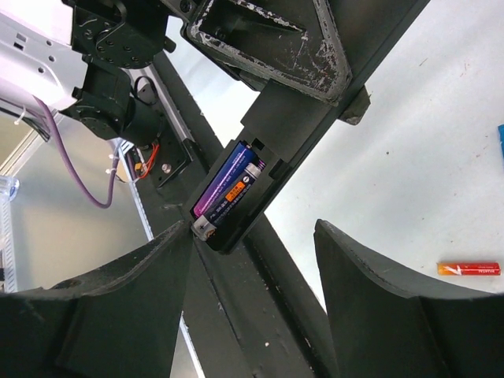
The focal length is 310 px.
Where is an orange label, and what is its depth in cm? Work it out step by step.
Location: (240, 185)
Opposite edges: (227, 199), (243, 183)
Apparent size = √((243 − 227)² + (199 − 183)²) = 23 px
Physical size ≈ 1.1 cm
Distance = focal length × physical size / apparent size = 310 × 1.1 / 23 = 14.8 cm
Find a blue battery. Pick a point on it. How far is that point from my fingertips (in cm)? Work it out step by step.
Where the fingertips would meet: pixel (252, 226), depth ≈ 14.9 cm
Blue battery: pixel (205, 226), depth ≈ 14.8 cm
Forward = object depth − fingertip depth = 14.8 − 14.9 = -0.1 cm
Right of the fingertips ≈ -2.2 cm
Down from the fingertips ≈ 0.0 cm
Straight-line distance = √(forward² + right² + down²) = √((-0.1)² + (-2.2)² + 0.0²) = 2.2 cm
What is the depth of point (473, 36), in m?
0.301
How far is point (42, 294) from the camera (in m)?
0.061
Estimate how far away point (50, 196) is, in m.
0.631
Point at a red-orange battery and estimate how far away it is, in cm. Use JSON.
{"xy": [445, 268], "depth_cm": 25.8}
